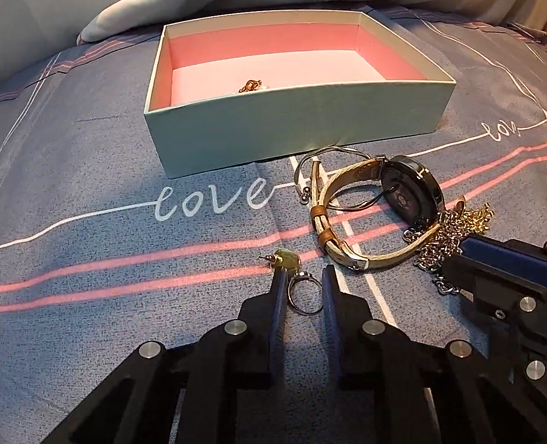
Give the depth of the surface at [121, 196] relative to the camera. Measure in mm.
The camera is 149 millimetres from the surface at [121, 196].
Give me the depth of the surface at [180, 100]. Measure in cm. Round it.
Approximately 21 centimetres.
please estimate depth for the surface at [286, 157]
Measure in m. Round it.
The camera is 0.17 metres from the surface at [286, 157].
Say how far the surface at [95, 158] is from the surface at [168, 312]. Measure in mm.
Roughly 126 millimetres in a straight line.
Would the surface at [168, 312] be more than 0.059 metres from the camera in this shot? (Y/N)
Y.
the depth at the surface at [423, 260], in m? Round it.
Its depth is about 0.13 metres.
